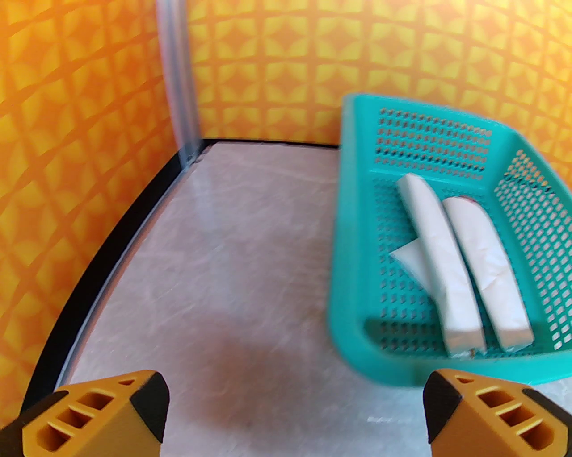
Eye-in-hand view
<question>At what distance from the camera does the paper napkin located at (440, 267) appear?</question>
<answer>0.225 metres</answer>
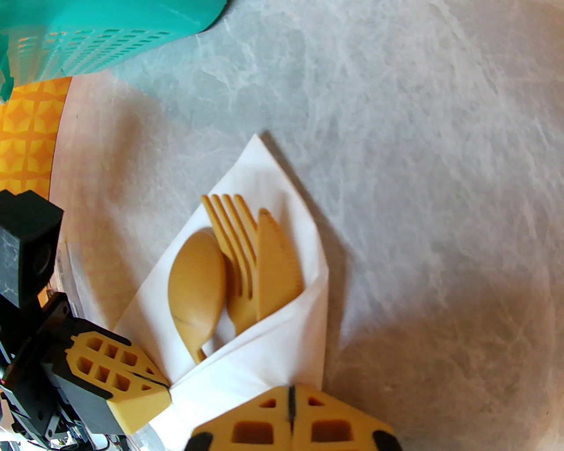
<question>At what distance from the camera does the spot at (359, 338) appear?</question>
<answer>0.081 metres</answer>
